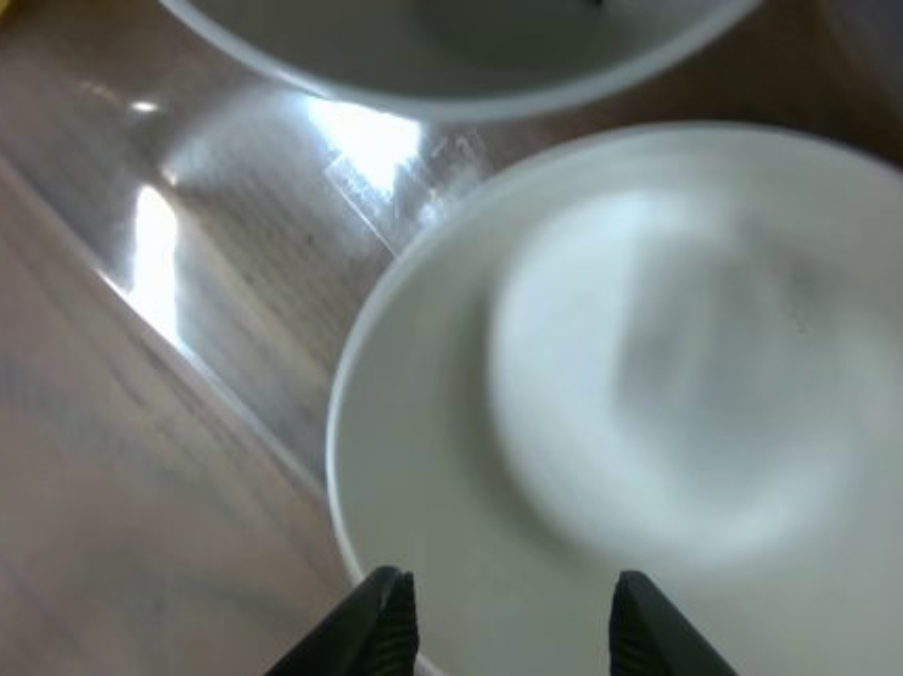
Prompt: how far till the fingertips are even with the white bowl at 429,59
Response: ~8.3 cm

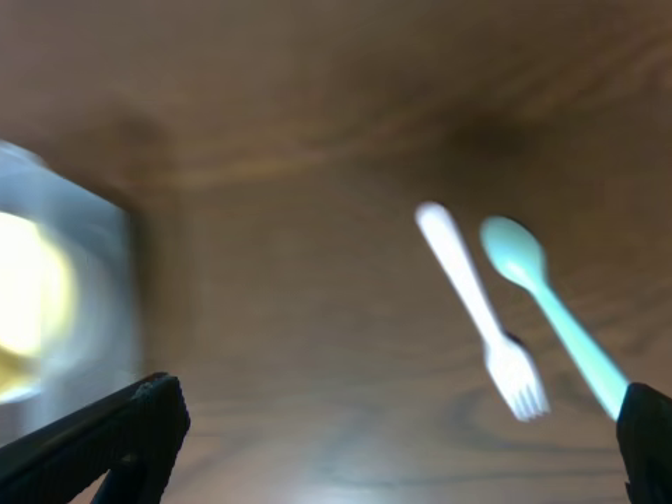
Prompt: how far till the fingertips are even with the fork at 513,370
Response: ~16.9 cm

